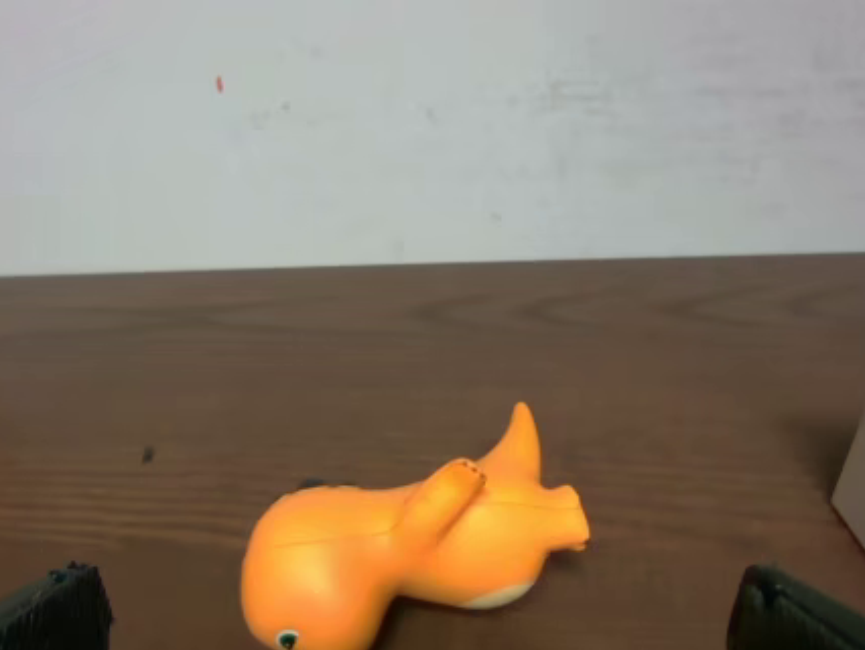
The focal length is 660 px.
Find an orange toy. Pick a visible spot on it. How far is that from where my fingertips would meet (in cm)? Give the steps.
Where the fingertips would meet: pixel (402, 600), depth: about 9.5 cm
Orange toy: pixel (447, 539), depth: about 25.1 cm
Ahead = object depth - fingertip depth = 25.1 - 9.5 = 15.6 cm
Right of the fingertips: about 1.5 cm
Down from the fingertips: about 3.2 cm
Distance = sqrt(ahead^2 + right^2 + down^2) = sqrt(15.6^2 + 1.5^2 + 3.2^2) = 16.0 cm
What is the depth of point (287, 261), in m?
0.622
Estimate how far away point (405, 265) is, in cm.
61.3
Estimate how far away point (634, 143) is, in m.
0.546
